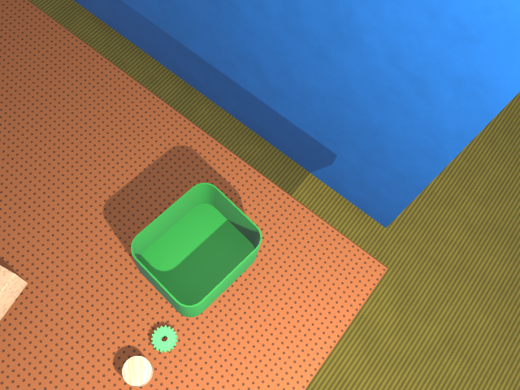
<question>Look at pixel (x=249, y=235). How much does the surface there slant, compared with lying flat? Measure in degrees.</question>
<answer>89°</answer>
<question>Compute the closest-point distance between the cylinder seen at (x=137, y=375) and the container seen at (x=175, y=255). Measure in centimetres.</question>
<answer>6.6cm</answer>
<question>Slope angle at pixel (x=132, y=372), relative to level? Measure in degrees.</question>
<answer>0°</answer>
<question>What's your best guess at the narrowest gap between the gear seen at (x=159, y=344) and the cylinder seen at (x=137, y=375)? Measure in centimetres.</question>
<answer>1.5cm</answer>
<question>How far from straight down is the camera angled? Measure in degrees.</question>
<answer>23°</answer>
